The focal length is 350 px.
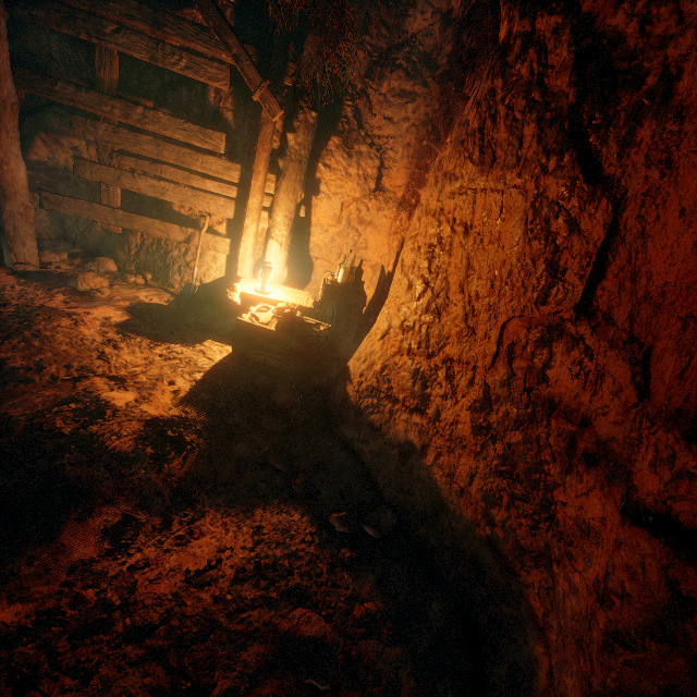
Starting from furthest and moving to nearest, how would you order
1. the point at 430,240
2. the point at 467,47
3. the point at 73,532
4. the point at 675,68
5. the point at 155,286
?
the point at 155,286 → the point at 467,47 → the point at 430,240 → the point at 73,532 → the point at 675,68

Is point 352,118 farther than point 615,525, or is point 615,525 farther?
point 352,118

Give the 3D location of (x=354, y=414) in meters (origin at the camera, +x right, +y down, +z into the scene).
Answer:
(0.06, 0.68, 3.60)

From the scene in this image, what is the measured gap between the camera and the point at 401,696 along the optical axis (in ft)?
6.69

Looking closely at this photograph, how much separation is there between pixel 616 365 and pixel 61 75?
6.71 m

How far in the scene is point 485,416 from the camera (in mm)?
2305

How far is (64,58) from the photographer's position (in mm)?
4375

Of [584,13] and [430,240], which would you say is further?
[430,240]

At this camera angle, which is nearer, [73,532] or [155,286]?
[73,532]

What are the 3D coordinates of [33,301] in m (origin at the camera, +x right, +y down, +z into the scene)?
(-3.93, -0.59, 4.34)

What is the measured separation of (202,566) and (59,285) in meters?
4.48

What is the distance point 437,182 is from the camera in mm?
3113

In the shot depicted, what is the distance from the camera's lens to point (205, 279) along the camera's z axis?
537 cm

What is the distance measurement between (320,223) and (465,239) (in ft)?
11.7

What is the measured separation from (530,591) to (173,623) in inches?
81.7

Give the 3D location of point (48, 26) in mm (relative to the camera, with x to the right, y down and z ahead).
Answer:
(-3353, -3596, 3895)

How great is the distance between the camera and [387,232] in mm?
5254

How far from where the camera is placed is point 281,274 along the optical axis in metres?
5.31

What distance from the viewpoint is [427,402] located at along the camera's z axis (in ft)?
9.54

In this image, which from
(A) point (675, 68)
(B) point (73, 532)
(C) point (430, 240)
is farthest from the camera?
(C) point (430, 240)

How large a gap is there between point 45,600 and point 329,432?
2.38 m

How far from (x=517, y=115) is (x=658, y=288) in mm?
1390

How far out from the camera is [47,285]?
4.69 metres
